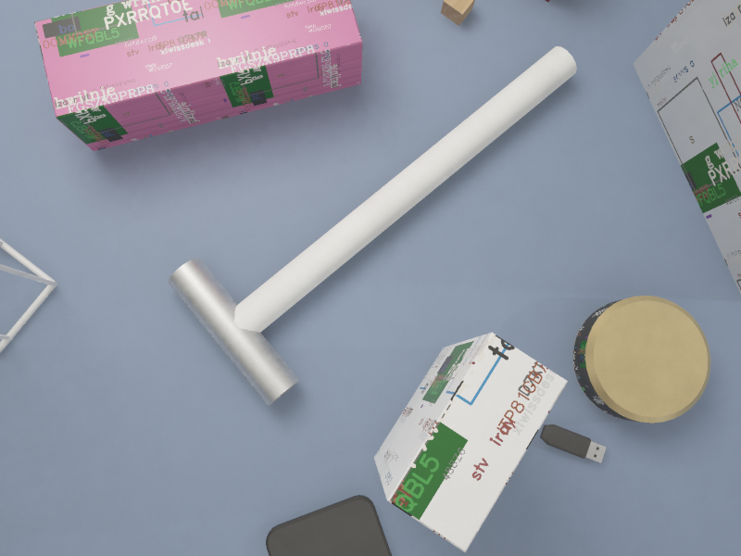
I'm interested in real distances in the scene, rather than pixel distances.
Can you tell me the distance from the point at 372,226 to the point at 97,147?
8.18 inches

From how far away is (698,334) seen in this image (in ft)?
1.551

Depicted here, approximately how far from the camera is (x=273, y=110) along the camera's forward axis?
0.522 metres

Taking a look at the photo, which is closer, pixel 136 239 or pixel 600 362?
pixel 600 362

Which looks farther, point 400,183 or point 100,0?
point 100,0

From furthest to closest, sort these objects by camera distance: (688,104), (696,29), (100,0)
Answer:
1. (100,0)
2. (688,104)
3. (696,29)

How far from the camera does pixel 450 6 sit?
52.0 centimetres

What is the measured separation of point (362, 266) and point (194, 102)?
16.2 centimetres

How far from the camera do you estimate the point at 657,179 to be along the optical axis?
0.524 meters

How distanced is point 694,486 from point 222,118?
0.426m

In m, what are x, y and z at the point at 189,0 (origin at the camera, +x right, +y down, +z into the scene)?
(-0.118, -0.181, 0.460)

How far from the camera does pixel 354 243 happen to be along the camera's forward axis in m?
0.486

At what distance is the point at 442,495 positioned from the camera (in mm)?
319

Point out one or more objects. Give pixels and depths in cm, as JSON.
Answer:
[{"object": "USB stick", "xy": [572, 443], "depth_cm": 48.7}, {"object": "can", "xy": [642, 360], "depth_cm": 46.9}]

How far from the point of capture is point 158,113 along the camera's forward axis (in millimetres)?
481

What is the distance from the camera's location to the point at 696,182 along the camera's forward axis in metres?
0.513

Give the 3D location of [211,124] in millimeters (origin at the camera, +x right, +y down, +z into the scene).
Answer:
(-117, -113, 519)

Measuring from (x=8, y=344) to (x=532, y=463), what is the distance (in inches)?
14.74
